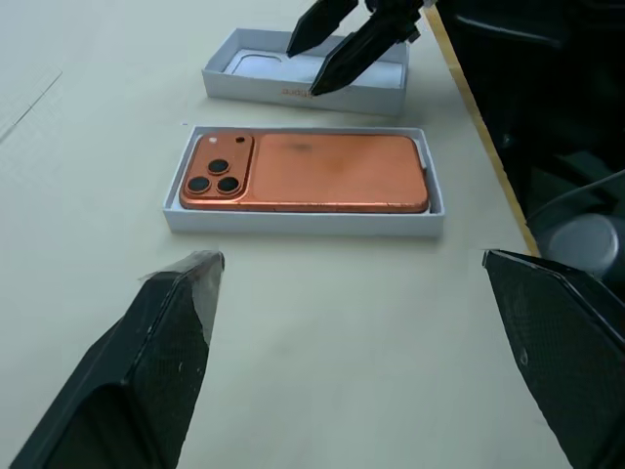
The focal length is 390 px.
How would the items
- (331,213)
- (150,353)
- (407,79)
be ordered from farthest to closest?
(407,79) → (331,213) → (150,353)

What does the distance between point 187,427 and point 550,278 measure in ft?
0.251

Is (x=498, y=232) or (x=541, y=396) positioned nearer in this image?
(x=541, y=396)

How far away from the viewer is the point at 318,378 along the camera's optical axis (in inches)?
6.77

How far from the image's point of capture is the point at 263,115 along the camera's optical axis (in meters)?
0.300

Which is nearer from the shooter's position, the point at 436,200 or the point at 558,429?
the point at 558,429

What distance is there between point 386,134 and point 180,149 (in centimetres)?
14.5

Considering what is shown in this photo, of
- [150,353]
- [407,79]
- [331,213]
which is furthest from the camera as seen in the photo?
[407,79]

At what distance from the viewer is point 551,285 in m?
0.074

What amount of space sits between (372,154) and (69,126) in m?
0.228

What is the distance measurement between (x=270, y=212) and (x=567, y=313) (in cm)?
17.2

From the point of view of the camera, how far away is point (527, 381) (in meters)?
0.083

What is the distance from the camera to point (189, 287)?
7.7cm

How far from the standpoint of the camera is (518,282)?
0.086 m

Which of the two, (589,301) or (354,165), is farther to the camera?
(354,165)

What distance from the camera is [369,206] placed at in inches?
8.94

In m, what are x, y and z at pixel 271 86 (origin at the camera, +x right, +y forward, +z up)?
(-0.032, 0.309, 0.121)

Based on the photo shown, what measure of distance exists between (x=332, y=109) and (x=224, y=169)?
0.116m

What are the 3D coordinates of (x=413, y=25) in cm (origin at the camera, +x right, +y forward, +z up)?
(7.5, 28.1, 15.5)

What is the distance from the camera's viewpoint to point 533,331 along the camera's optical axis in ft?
0.261

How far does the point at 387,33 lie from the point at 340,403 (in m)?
0.244

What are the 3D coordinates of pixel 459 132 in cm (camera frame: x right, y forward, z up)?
(11.3, 29.5, 8.0)

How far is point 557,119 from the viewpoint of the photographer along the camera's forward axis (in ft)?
3.011
